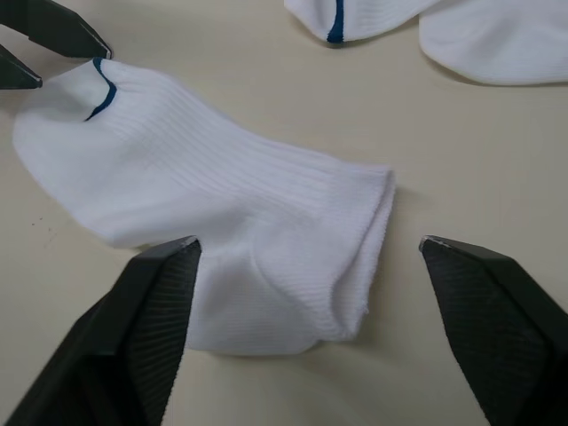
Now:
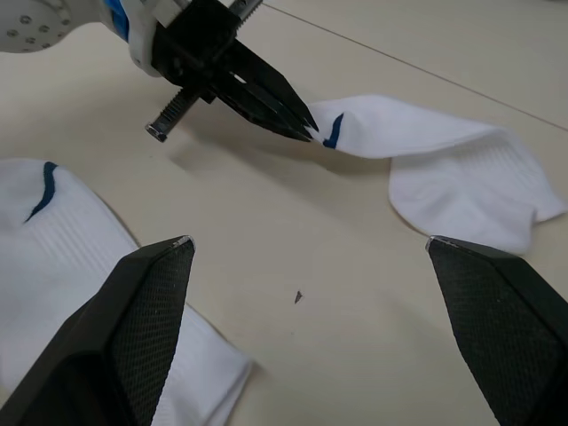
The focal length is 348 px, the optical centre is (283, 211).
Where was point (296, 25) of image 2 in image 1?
out of view
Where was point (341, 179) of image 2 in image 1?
[350, 43]
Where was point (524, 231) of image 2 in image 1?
out of view
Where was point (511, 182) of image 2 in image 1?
out of view
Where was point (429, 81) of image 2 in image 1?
out of view
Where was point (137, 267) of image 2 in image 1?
on the gripper
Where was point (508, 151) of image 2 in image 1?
out of view
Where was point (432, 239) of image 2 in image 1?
on the gripper
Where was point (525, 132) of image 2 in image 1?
out of view
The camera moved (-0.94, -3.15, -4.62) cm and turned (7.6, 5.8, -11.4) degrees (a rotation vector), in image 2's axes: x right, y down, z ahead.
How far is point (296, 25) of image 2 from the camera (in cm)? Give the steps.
Same point in image 1: out of view, so can't triangulate
Depth by eye ≈ 35.4 cm
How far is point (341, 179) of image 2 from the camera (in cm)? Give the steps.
Same point in image 1: (350, 43)
Lens distortion: small
Corrected for the turn = (350, 43) rotated by (-7.6, -5.8, 11.4) degrees = (337, 111)
Parallax in y = 111 - 179 = -68 px
Pixels from centre = 111 - 211 = -100 px
Depth = (focal length × move down - pixels from centre × move ahead) / parallax = (348 × (-3.15) - (-100) × (-4.62)) / (-68) = (-1096.2 - 462) / (-68) = -1558.2 / (-68) = 22.9 cm
